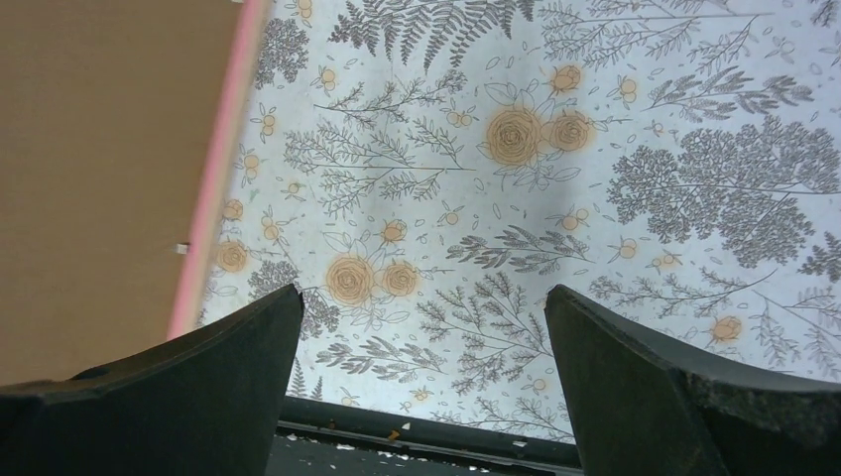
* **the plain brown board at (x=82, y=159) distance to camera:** 0.267 m.
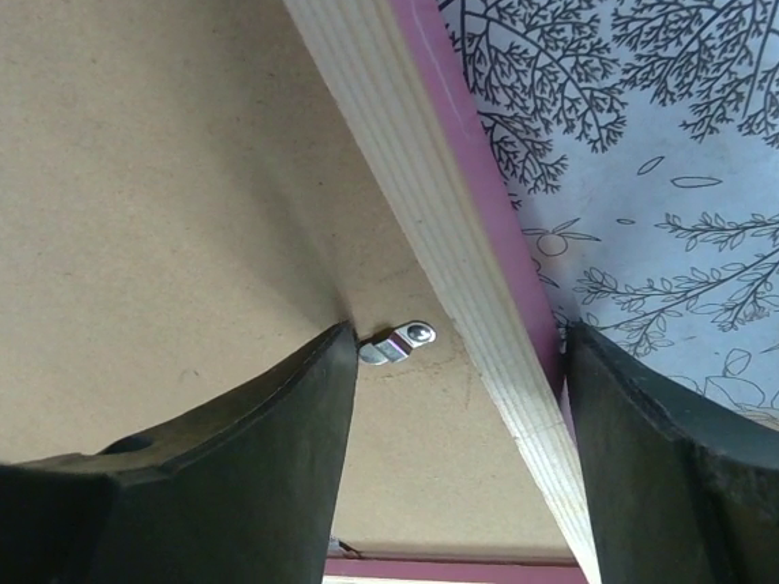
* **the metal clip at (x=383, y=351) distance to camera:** 0.155 m.
